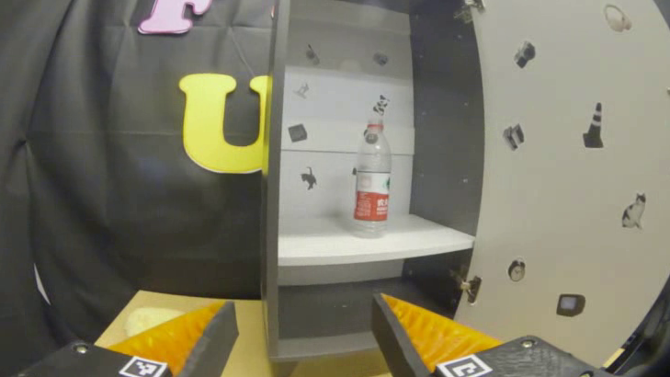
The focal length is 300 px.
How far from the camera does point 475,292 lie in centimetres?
46.0

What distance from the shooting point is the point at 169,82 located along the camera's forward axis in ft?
2.227

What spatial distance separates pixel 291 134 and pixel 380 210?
11.82 inches

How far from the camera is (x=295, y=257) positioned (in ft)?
1.318

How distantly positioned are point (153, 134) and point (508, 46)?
0.849 meters

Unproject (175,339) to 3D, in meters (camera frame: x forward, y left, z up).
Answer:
(0.098, 0.066, -0.077)

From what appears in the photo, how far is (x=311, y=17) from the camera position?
2.070 feet

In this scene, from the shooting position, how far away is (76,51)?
0.546 meters

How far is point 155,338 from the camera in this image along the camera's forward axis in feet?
0.309

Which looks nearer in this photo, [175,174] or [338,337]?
[338,337]

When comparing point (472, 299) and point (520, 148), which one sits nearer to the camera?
point (520, 148)

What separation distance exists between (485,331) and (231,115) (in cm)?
81.6

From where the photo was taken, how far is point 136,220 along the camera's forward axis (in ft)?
2.207

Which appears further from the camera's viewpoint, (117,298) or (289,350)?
(117,298)

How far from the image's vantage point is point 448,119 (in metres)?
0.591

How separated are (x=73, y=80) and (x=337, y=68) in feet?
2.623

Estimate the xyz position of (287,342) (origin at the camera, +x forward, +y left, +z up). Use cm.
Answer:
(45.0, 7.5, -31.2)
